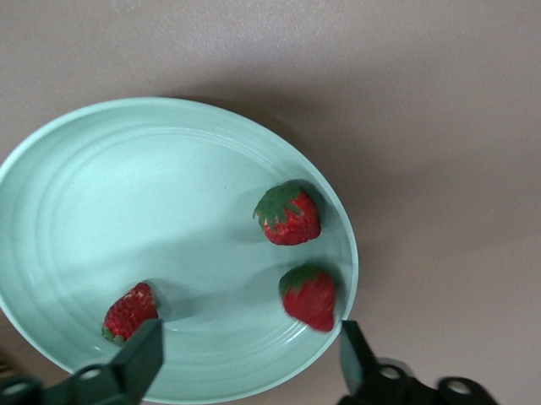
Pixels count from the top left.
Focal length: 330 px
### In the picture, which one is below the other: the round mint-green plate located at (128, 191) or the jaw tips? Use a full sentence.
In the picture, the jaw tips are below the round mint-green plate located at (128, 191).

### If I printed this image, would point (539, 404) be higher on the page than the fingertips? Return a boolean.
False.

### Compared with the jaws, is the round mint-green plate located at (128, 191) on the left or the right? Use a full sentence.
The round mint-green plate is positioned to the gripper's left.

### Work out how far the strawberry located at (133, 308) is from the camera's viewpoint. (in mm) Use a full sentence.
The camera depth at the strawberry located at (133, 308) is 193 mm.

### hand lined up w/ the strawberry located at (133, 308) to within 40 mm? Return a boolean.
false

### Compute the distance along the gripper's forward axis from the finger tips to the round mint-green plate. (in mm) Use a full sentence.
To be level with the round mint-green plate, the gripper must still advance 21 mm.

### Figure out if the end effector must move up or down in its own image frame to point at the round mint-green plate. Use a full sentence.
In the wrist camera frame, the gripper points at the round mint-green plate by going up.

